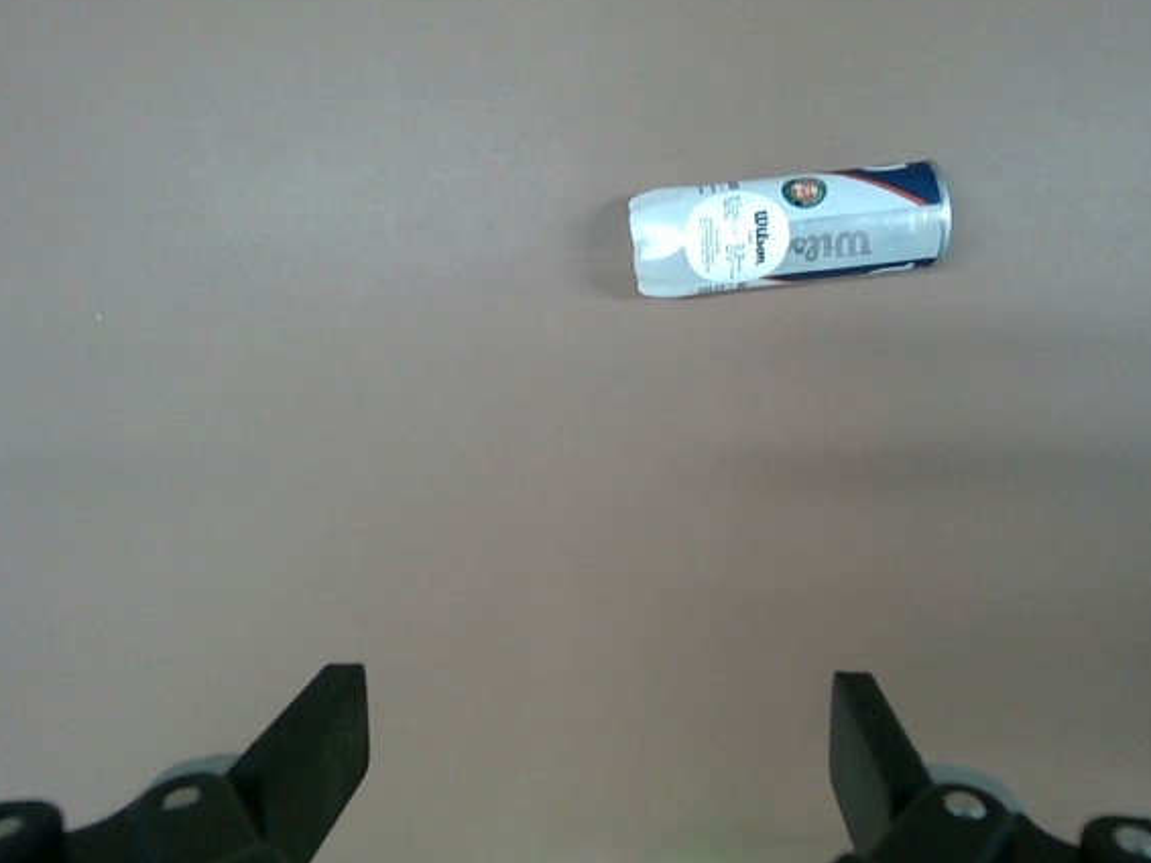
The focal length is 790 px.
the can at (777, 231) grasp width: 0.072 m
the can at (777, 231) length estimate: 0.210 m
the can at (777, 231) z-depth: 0.522 m
